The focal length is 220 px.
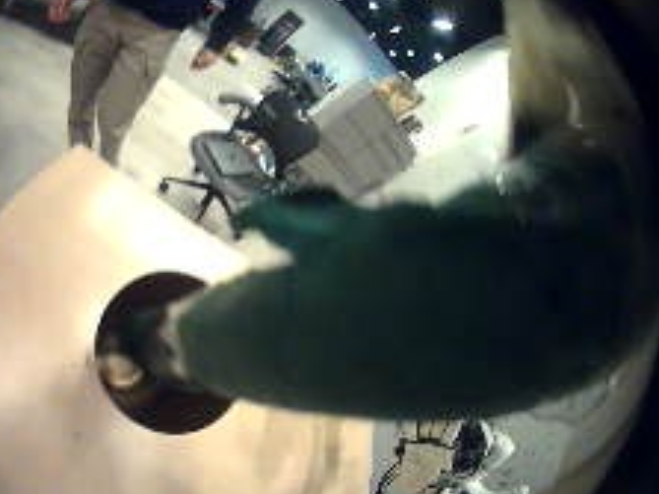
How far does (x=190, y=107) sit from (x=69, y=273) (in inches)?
87.40

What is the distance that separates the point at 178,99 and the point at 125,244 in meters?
2.163

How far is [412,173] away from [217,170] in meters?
1.741

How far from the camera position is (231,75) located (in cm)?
292.7

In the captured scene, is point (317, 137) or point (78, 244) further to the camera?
point (317, 137)

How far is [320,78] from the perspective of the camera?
4.583m

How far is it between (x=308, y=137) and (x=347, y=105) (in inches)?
36.10

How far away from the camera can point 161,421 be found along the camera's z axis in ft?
0.232

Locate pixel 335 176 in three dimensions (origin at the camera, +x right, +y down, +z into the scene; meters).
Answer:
(0.078, -0.706, 2.207)

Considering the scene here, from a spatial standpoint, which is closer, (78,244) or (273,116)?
(78,244)

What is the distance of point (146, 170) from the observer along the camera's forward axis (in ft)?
3.338

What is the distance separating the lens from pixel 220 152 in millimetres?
991

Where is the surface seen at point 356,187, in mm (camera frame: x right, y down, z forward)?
(290, -609, 2321)

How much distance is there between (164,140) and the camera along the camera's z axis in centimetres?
122.2

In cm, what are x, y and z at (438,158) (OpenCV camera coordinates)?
(100.9, -77.7, 189.7)

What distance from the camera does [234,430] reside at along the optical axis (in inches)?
12.52

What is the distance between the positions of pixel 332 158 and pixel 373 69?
5.884 meters

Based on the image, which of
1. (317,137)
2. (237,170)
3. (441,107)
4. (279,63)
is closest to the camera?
(237,170)

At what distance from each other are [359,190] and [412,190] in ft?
1.917

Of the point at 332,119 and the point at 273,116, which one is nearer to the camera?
the point at 273,116

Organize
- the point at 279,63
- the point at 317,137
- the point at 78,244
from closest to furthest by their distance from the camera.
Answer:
the point at 78,244
the point at 317,137
the point at 279,63

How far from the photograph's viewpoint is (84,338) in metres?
0.171

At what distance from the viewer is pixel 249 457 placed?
0.311 m
